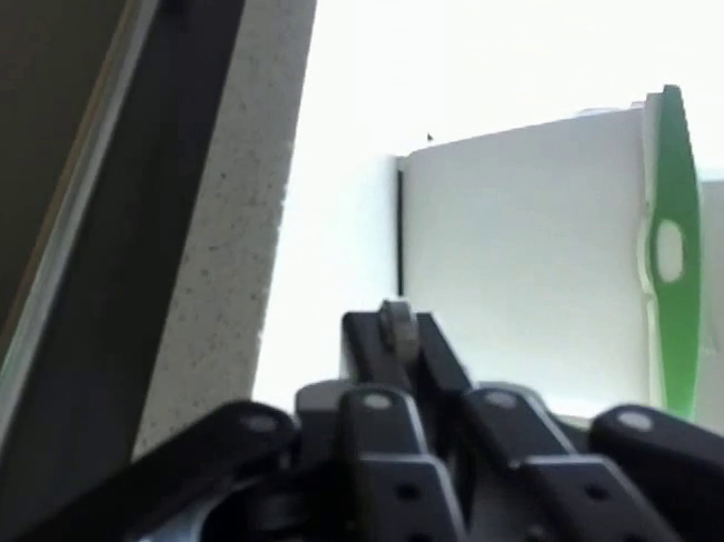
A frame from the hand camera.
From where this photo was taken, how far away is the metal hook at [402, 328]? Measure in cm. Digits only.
16
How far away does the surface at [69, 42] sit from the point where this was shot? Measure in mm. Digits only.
399
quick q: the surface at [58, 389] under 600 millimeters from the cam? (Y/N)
Y
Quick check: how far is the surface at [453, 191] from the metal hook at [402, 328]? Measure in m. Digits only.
0.56
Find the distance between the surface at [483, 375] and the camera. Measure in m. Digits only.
0.69
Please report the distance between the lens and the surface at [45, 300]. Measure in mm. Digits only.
265
